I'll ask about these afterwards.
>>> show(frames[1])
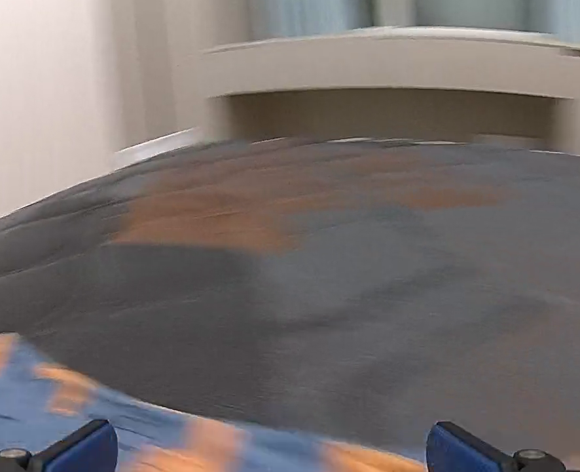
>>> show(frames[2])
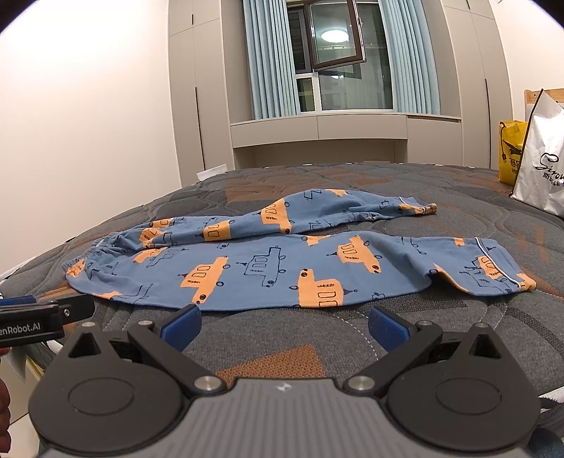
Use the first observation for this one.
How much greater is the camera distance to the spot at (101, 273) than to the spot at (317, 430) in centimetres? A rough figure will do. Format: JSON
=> {"answer_cm": 24}
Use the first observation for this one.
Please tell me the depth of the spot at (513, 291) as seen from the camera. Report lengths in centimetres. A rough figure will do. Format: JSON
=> {"answer_cm": 38}
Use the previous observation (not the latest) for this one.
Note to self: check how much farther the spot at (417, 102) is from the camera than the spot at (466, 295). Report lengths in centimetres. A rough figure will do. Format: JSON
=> {"answer_cm": 154}
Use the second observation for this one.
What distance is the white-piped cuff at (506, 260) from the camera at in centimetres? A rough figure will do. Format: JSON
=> {"answer_cm": 26}
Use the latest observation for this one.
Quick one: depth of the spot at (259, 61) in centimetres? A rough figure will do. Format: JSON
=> {"answer_cm": 199}
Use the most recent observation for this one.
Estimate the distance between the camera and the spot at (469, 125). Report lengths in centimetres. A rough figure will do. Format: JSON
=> {"answer_cm": 145}
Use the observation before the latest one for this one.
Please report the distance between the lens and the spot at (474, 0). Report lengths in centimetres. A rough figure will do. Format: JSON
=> {"answer_cm": 207}
